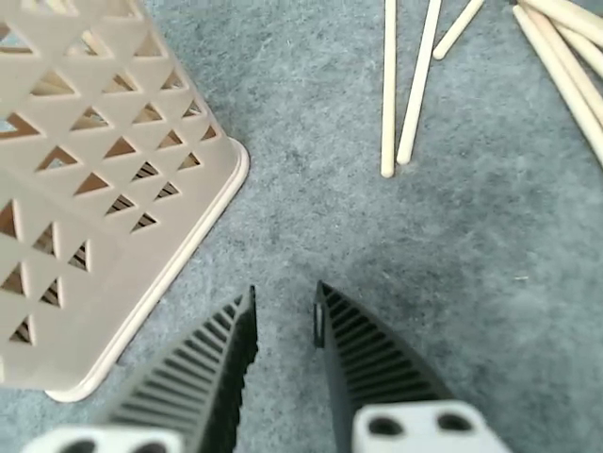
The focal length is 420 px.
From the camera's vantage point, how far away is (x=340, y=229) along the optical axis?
0.17 metres

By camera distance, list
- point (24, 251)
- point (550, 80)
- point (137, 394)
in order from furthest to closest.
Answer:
point (550, 80)
point (24, 251)
point (137, 394)

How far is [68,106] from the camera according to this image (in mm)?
119

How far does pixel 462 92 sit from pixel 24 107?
161 mm

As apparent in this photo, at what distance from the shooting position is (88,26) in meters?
0.12

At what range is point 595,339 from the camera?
0.14 m

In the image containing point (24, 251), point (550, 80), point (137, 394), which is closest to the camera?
point (137, 394)

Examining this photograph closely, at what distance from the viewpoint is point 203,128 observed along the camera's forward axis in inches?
6.51

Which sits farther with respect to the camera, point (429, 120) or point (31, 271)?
point (429, 120)

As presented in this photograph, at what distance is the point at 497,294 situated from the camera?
5.80 inches

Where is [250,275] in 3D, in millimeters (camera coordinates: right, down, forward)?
(-20, 20, 175)

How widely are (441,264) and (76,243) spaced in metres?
0.13

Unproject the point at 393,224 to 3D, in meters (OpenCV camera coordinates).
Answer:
(0.038, -0.001, 0.168)

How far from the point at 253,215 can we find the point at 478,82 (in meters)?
0.11

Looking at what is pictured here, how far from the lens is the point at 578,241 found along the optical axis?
14.8 cm

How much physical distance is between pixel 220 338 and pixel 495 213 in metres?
0.11

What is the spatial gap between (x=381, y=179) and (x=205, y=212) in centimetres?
7.6

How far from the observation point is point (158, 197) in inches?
6.35

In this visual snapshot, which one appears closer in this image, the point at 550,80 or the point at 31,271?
the point at 31,271

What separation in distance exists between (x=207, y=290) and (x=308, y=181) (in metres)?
0.06

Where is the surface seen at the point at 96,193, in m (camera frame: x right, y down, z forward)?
(-0.065, -0.010, 0.138)

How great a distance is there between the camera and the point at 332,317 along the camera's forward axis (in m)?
0.12
